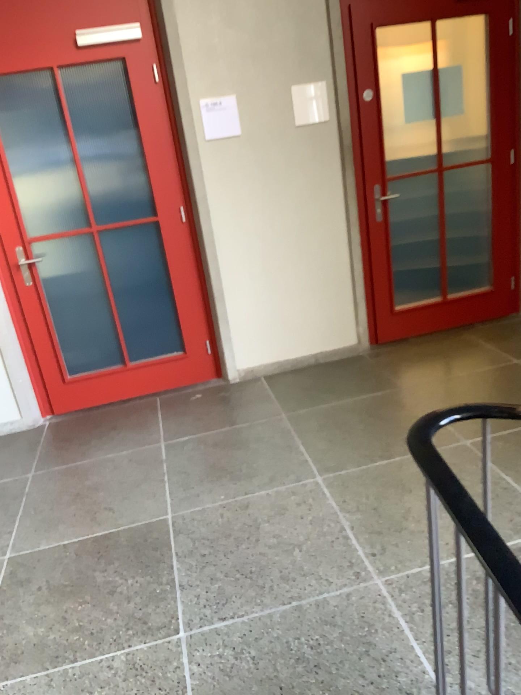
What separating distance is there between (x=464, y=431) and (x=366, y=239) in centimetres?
155

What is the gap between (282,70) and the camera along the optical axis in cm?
335

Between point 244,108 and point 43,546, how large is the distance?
8.27ft

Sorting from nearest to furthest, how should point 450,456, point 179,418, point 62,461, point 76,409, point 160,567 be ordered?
point 160,567 → point 450,456 → point 62,461 → point 179,418 → point 76,409

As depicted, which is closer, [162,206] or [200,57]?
[200,57]

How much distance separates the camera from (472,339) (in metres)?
3.99

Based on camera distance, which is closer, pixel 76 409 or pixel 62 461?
pixel 62 461

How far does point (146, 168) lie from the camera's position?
342cm

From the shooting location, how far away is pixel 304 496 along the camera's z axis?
255 cm

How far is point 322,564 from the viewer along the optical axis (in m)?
2.14

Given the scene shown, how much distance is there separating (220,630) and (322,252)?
2.43 meters

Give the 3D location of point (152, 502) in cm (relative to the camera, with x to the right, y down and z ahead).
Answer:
(-50, 71, 266)

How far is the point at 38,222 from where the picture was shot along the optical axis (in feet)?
11.1

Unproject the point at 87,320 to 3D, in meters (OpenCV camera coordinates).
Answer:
(-1.08, -0.15, 3.60)

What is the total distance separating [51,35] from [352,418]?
8.53 ft

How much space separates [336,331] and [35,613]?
2.49m

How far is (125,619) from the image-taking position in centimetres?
203

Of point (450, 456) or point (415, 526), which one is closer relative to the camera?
point (415, 526)

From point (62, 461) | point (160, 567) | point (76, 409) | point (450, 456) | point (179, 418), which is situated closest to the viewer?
point (160, 567)

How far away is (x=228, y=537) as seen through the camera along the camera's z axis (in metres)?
2.36

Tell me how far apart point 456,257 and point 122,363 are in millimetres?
2361

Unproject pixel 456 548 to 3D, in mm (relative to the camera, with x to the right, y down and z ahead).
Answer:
(410, 428, 1234)

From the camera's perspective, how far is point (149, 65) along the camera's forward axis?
3.23 metres
